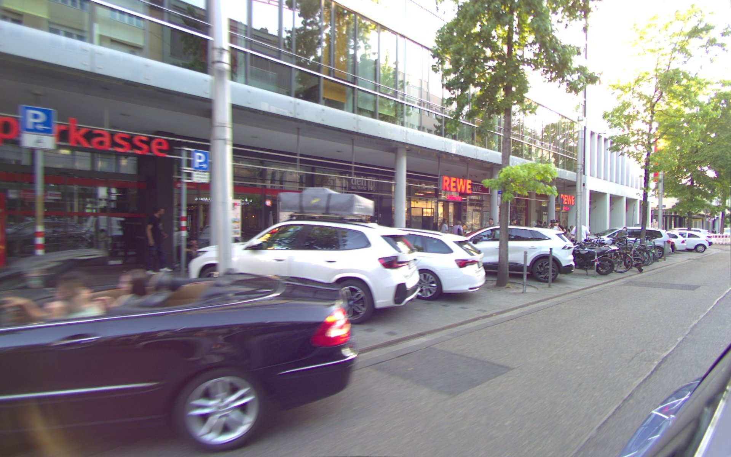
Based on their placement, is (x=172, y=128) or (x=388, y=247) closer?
(x=388, y=247)

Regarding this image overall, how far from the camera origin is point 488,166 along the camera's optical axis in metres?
17.7

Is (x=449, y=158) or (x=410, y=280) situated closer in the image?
(x=410, y=280)

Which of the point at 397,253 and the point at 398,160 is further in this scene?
the point at 398,160

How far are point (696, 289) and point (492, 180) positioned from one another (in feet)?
18.6

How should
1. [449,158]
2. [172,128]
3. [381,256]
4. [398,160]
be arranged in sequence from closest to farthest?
[381,256] → [172,128] → [398,160] → [449,158]

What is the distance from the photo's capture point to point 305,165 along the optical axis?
47.1 ft

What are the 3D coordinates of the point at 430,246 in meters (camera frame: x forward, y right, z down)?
(8.26, 1.53, 0.46)

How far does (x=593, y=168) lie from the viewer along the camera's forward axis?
2466 cm

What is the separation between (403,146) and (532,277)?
5.84 metres

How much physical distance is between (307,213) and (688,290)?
961cm

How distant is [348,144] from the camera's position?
12570 mm

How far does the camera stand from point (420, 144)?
1327 cm

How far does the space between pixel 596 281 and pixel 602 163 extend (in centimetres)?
1797

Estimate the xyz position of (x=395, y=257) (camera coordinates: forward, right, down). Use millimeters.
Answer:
(6175, 566, 520)

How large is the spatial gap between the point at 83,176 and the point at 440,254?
1009cm

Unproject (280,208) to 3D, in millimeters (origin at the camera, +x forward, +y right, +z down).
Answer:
(6831, -1443, -272)

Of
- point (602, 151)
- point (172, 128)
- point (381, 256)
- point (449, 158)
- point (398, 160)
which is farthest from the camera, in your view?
point (602, 151)

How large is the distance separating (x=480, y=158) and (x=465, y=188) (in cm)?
133

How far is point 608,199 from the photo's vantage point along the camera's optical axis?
26.3 metres

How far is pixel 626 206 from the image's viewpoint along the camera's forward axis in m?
28.9

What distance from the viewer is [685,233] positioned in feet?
82.9

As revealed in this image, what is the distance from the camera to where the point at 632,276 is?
12.4 m
